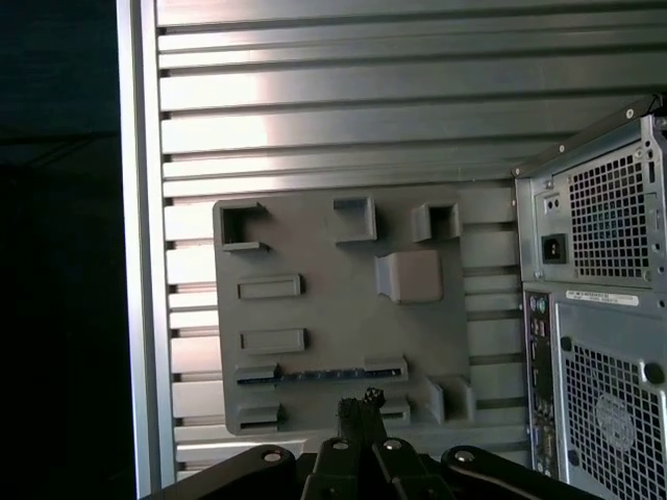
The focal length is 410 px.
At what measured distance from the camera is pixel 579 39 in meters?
0.378

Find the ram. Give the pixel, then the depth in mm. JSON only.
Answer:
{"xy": [318, 373], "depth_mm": 357}

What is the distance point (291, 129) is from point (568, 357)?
0.292m

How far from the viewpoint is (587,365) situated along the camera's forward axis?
273 millimetres

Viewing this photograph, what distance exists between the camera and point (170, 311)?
0.374 metres

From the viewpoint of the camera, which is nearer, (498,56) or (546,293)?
(546,293)

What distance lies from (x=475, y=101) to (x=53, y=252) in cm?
124.0

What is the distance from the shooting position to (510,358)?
37.3cm

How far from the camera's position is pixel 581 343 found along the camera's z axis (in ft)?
0.916

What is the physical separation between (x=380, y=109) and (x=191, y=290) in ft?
0.781

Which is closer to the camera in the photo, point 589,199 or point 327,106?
point 589,199

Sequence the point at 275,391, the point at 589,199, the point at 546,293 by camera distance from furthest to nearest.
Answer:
the point at 275,391 > the point at 546,293 > the point at 589,199

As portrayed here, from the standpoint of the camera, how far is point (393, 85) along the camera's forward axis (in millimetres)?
377

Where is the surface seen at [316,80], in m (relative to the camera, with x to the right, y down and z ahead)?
(-0.014, -0.160, 0.377)

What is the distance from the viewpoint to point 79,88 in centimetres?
120.3

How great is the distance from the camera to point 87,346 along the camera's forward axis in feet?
3.845

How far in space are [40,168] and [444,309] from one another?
129.2cm

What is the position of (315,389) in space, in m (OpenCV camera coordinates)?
(-0.015, 0.117, 0.362)
